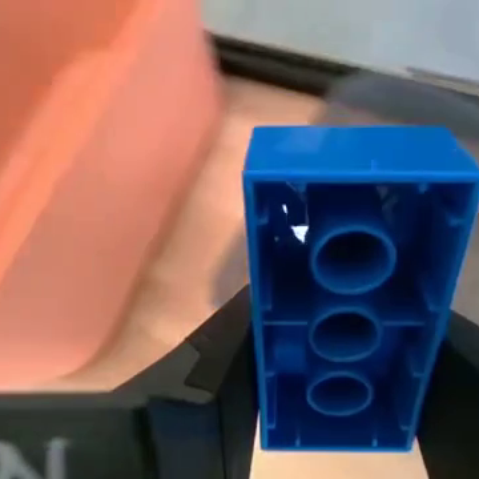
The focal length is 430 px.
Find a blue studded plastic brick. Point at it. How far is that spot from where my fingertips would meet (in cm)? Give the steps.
Where the fingertips would meet: pixel (325, 309), depth ≈ 10.9 cm
Blue studded plastic brick: pixel (375, 198), depth ≈ 7.4 cm
Forward = object depth − fingertip depth = 7.4 − 10.9 = -3.5 cm
Right of the fingertips ≈ 0.5 cm
Down from the fingertips ≈ -2.5 cm
Straight-line distance = √(forward² + right² + down²) = √((-3.5)² + 0.5² + (-2.5)²) = 4.3 cm
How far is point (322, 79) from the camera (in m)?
0.280
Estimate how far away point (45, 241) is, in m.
0.175
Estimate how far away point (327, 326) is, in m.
0.087
